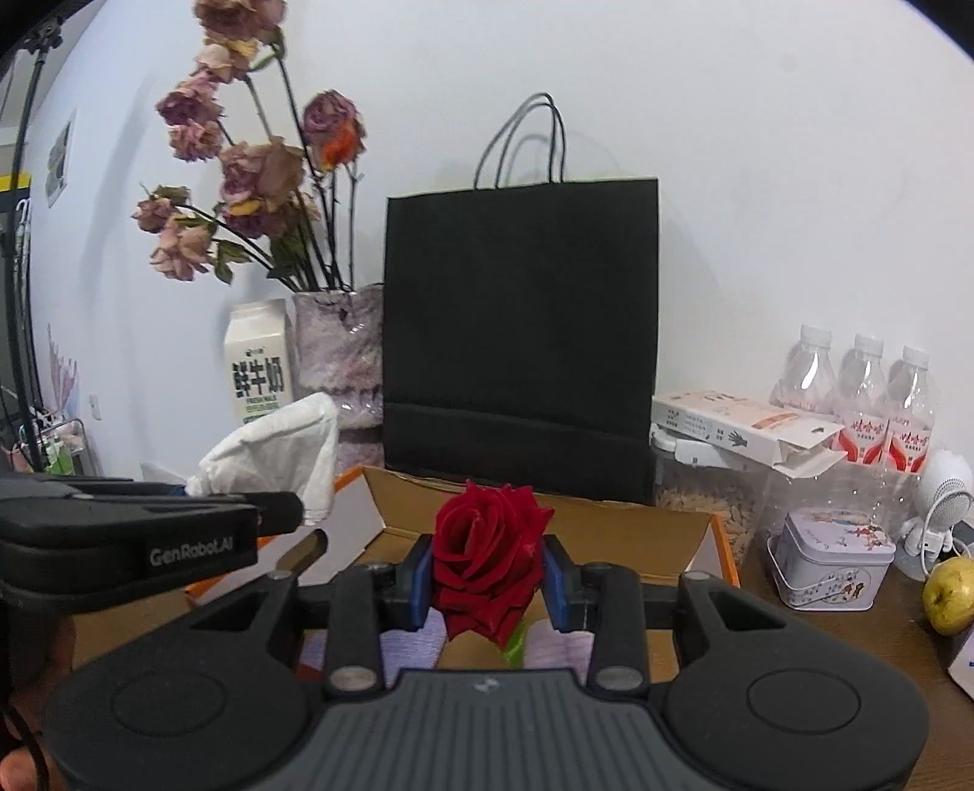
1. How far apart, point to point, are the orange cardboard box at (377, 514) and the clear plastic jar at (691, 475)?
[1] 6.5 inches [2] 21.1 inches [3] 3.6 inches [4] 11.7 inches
4
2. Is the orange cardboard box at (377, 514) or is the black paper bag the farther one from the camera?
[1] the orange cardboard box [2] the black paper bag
1
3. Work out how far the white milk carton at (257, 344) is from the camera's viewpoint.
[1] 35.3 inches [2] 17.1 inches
2
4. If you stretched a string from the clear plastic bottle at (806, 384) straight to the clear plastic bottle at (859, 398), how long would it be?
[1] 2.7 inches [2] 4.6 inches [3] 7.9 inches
1
